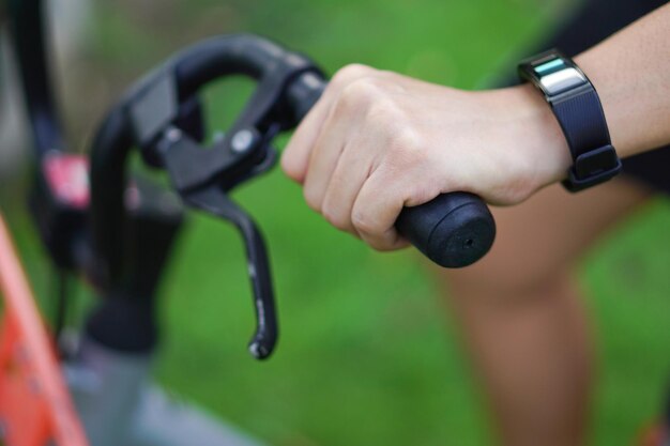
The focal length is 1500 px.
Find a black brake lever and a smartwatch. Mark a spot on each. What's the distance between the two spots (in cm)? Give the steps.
Black brake lever: pixel (217, 203), depth: about 66.7 cm
Smartwatch: pixel (575, 117), depth: about 62.6 cm
Gap in the image plane: about 15.6 cm
Depth gap = 66.7 - 62.6 = 4.1 cm
Distance = sqrt(gap in the image plane^2 + depth gap^2) = sqrt(15.6^2 + 4.1^2) = 16.1 cm
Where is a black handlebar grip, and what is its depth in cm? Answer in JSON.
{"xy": [434, 218], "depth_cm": 60.7}
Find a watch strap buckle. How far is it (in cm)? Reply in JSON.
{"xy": [593, 168], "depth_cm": 63.3}
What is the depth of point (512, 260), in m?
0.96
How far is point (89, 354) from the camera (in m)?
0.82
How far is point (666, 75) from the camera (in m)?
0.64
